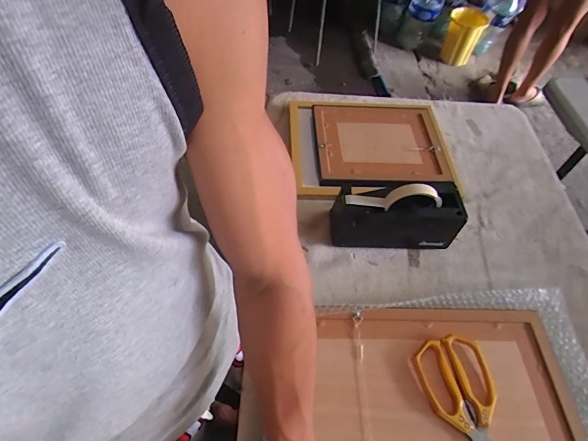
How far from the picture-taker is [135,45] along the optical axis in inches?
5.95

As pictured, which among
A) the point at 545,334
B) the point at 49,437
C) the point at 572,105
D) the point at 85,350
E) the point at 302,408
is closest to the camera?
the point at 85,350

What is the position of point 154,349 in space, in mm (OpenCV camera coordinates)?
(-104, 97, 282)

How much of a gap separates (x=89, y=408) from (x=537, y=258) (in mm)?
701

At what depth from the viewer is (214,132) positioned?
209 millimetres

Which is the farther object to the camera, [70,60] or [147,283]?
[147,283]

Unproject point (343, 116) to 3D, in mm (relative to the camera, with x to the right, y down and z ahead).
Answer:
(108, -229, 824)

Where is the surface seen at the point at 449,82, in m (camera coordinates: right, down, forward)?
(0.932, -0.827, 2.259)

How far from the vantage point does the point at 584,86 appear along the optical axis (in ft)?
2.995

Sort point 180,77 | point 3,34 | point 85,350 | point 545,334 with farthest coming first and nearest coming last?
1. point 545,334
2. point 85,350
3. point 180,77
4. point 3,34

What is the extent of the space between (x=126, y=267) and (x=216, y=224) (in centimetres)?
7.2

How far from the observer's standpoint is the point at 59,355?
0.703 feet

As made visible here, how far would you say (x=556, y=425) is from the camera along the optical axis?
48.9 centimetres

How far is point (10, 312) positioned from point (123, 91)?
11.6 centimetres

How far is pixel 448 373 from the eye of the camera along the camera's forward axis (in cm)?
51.0

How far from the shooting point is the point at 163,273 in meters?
0.245

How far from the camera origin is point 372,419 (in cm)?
48.1

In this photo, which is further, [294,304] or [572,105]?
[572,105]

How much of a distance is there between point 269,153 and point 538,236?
2.087 ft

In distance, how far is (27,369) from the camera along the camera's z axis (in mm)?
206

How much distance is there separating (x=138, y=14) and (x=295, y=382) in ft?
1.007

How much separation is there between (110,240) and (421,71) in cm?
246.8

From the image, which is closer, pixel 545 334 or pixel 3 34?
pixel 3 34
